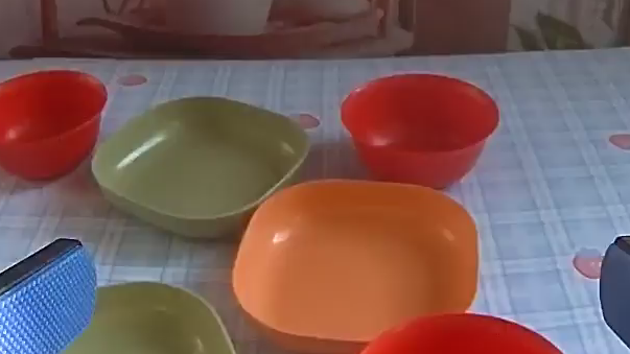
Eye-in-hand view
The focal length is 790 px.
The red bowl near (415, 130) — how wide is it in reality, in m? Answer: 0.111
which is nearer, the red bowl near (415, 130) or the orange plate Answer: orange plate
